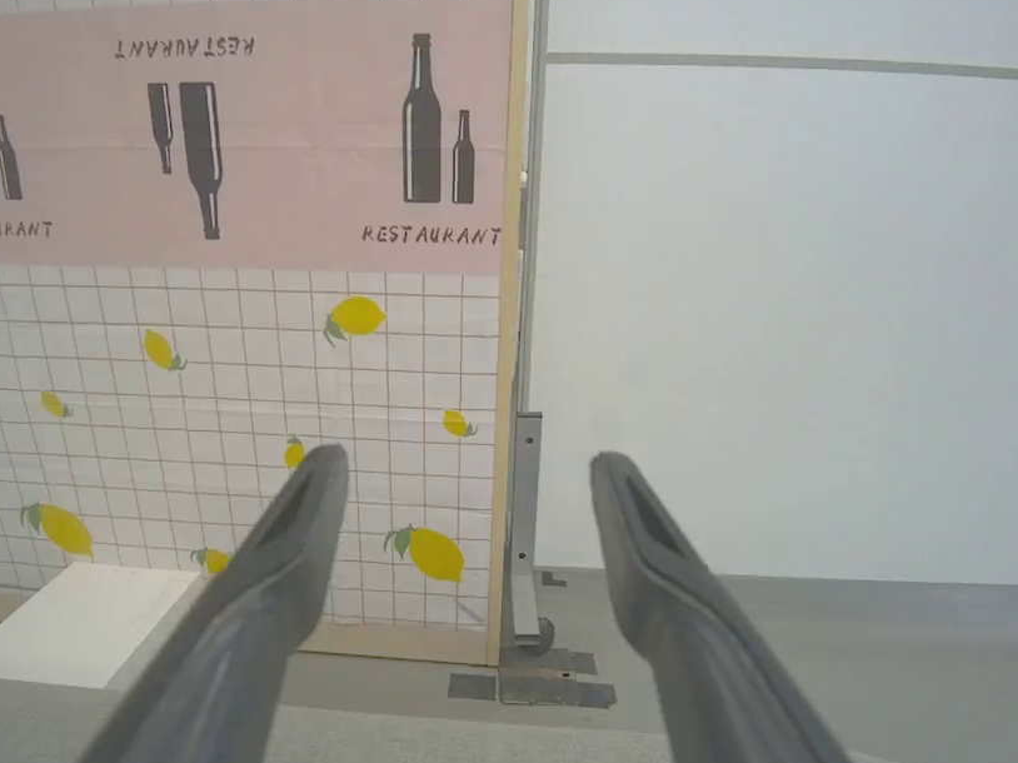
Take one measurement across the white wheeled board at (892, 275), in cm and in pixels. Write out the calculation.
Real size ≈ 79.2 cm
Opposite edges: (881, 578), (900, 74)
Size in pixels = sqrt((900 - 881)^2 + (578 - 74)^2) = 504 px
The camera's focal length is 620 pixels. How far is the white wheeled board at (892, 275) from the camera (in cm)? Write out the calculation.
Depth = focal length * real size / size in pixels = 620 * 79.2 / 504 = 97.4 cm
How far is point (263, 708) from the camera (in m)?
0.074
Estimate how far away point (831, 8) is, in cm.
80.1
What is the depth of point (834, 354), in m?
0.945
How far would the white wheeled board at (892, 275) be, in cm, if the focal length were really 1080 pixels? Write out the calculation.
Depth = focal length * real size / size in pixels = 1080 * 79.2 / 504 = 169.7 cm
